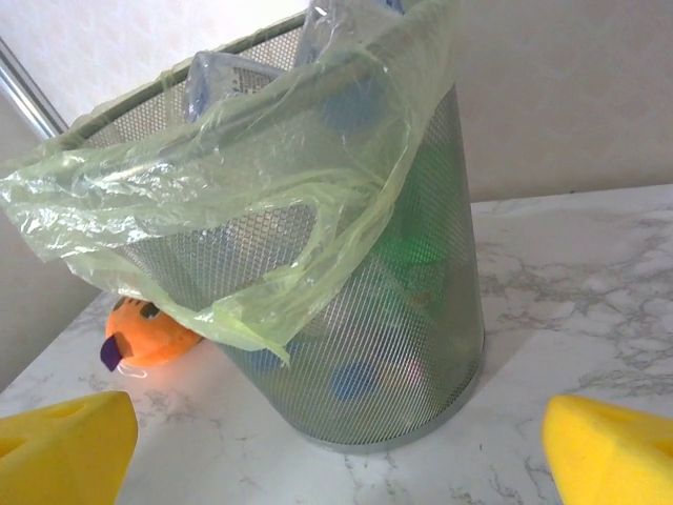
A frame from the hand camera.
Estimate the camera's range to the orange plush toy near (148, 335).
approximately 45.0 cm

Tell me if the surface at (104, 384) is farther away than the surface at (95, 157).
yes

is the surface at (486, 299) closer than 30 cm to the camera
no

